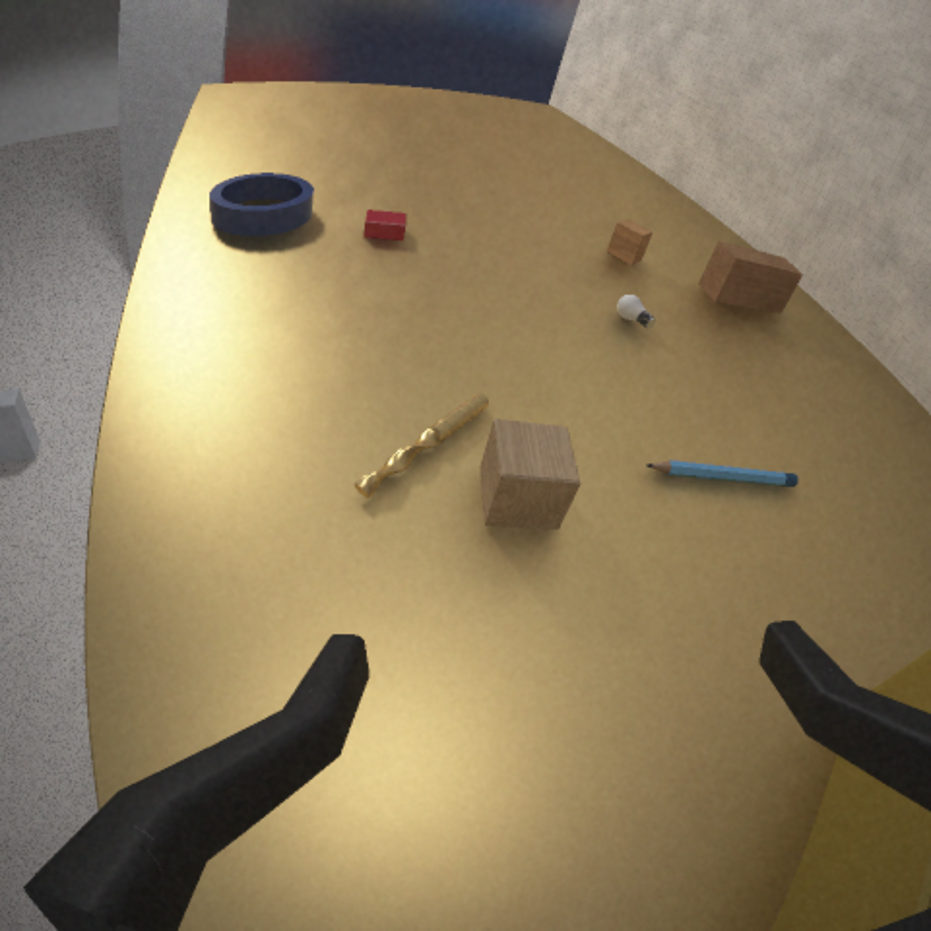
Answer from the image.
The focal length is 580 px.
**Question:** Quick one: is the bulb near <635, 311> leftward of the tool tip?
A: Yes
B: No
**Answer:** B

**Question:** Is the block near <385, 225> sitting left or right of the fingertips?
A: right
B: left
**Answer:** B

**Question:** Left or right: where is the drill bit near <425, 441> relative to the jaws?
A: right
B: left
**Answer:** B

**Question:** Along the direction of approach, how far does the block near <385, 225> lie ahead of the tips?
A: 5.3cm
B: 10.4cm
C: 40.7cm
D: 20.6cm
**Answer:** C

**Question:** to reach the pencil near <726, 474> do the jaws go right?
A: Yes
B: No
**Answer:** A

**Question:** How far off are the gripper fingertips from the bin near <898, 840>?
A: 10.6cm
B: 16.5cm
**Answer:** B

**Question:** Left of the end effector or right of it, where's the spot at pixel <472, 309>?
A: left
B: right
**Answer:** A

